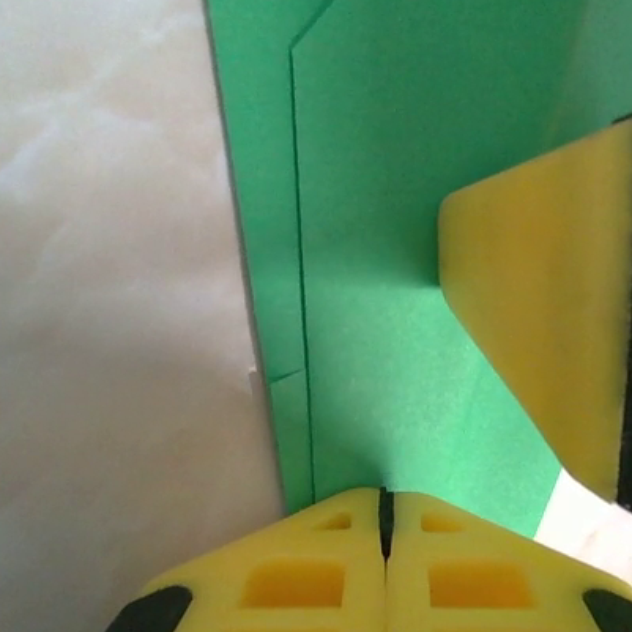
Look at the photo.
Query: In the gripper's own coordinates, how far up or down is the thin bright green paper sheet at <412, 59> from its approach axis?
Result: 0.06 m up
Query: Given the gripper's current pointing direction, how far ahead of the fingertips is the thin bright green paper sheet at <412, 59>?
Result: 0.02 m
